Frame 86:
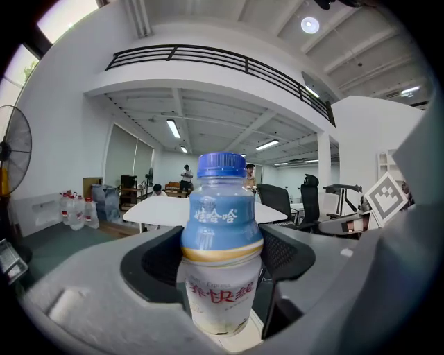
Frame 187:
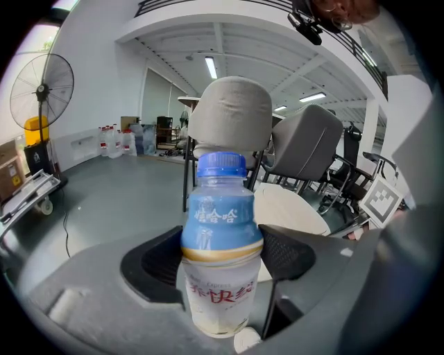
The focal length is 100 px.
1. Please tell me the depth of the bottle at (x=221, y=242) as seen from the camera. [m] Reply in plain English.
Maybe 0.06 m.
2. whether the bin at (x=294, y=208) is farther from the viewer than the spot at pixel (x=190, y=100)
No
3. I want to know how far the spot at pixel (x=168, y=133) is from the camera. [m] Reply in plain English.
The depth is 3.20 m.
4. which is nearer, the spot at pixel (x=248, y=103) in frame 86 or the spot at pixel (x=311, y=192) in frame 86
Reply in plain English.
The spot at pixel (x=311, y=192) in frame 86 is in front.
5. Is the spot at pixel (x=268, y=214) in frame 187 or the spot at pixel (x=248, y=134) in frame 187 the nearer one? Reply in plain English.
The spot at pixel (x=268, y=214) in frame 187 is closer.
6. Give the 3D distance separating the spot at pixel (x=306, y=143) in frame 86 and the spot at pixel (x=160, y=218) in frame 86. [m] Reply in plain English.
About 4.34 m, straight-line.
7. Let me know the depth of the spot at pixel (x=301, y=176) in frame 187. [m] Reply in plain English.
About 0.58 m from the camera.
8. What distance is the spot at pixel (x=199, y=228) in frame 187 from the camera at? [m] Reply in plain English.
Somewhere near 0.06 m.
